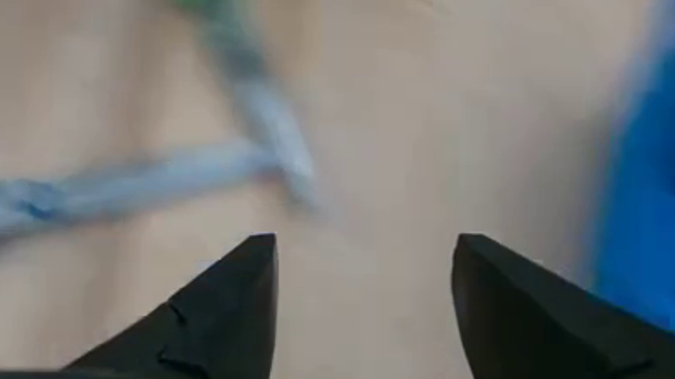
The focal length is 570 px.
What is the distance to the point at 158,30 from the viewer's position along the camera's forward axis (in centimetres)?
20.9

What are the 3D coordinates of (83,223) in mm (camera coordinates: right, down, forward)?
(-80, 11, 175)

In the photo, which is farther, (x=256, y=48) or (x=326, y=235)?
(x=256, y=48)

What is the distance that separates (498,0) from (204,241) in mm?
155

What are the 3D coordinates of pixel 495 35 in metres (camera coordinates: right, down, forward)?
(0.063, -0.062, 0.227)

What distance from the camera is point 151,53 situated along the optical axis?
0.204 meters

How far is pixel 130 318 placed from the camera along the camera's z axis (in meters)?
0.165

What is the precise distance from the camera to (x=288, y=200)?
0.187 meters

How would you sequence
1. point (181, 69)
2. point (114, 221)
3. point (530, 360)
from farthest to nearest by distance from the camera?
point (181, 69), point (114, 221), point (530, 360)

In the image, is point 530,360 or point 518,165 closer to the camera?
point 530,360

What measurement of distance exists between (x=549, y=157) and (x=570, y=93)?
0.031 meters

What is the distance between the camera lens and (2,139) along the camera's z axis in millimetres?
183

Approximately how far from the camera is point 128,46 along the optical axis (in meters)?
0.204

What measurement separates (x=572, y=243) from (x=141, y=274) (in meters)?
0.139

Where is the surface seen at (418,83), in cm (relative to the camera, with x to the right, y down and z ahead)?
(3.0, -4.0, 21.3)

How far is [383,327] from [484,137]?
0.079 m

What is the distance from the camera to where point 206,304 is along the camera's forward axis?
0.075 meters

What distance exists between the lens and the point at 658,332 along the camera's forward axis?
70 mm

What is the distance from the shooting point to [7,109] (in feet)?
0.615

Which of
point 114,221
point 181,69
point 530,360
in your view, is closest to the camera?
point 530,360

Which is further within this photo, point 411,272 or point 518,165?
point 518,165

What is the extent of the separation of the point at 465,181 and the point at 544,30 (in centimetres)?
8.1

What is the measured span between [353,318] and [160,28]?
12.8 cm
